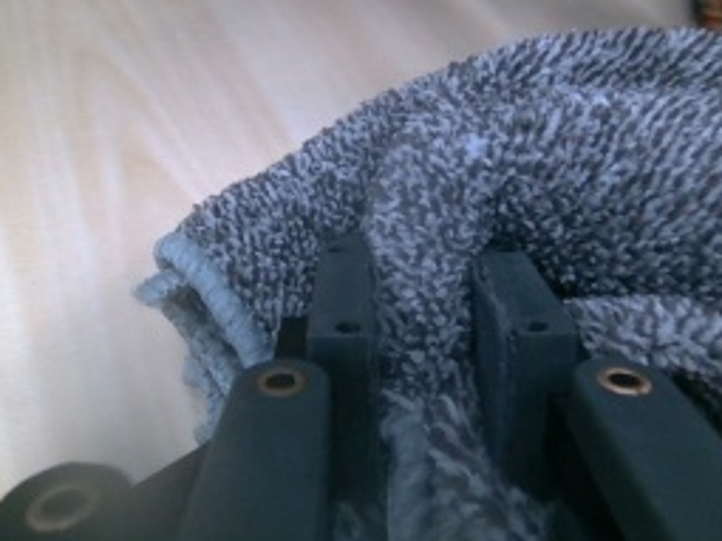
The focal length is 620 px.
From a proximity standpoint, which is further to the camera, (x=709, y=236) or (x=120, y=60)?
(x=120, y=60)

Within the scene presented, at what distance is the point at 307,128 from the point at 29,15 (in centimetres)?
10.1

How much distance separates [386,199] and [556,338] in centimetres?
3.5

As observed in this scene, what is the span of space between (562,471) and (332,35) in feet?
0.418

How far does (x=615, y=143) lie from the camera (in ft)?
0.295

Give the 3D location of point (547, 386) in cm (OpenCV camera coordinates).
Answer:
(2.2, 1.4, 7.2)

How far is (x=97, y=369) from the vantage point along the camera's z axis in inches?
5.31

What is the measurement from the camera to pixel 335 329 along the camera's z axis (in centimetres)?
7.3

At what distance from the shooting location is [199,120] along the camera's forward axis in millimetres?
157

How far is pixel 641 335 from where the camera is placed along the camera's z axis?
0.277 ft

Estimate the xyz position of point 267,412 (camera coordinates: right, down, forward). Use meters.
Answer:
(-0.009, 0.014, 0.062)

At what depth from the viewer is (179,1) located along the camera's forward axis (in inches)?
6.91

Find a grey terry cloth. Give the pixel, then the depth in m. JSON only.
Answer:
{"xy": [644, 177], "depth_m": 0.088}

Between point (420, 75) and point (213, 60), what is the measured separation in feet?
0.186

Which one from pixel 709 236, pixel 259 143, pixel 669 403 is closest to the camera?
pixel 669 403

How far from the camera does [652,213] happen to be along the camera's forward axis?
0.088 m

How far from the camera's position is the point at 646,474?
0.176ft

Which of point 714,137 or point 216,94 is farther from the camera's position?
point 216,94
